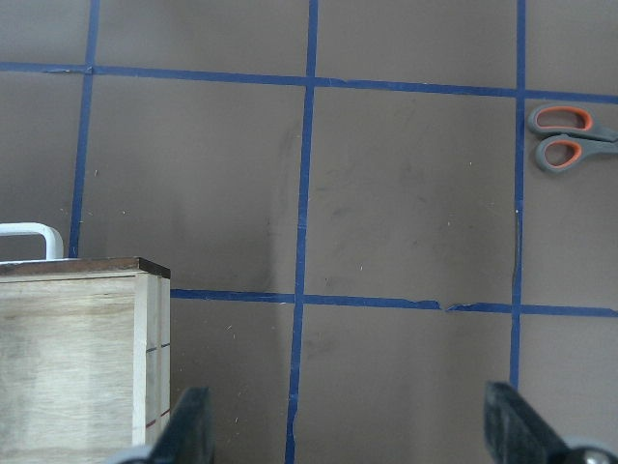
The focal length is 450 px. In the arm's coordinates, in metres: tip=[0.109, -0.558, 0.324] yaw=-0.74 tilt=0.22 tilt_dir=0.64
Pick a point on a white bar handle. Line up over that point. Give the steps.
White bar handle: pixel (54, 246)
Spot straight below the gripper: (313, 320)
Gap right in the image ≈ -0.203 m
Gap up in the image ≈ 0.073 m
Image right, in the arm's axes = (cos(yaw), sin(yaw)) = (cos(-0.74), sin(-0.74)) = (0.738, -0.674)
Image up, in the arm's axes = (-sin(yaw), cos(yaw)) = (0.674, 0.738)
Move = gap right × image right + gap up × image up = -0.203 × (0.738, -0.674) + 0.073 × (0.674, 0.738) = (-0.101, 0.191) m
Target = tip + move = (0.109, -0.558) + (-0.101, 0.191) = (0.008, -0.367) m
Distance to move = √((-0.101)² + 0.191²) = 0.216 m
Lined up already (within 0.02 m)? 0.216 ≥ 0.02, so no
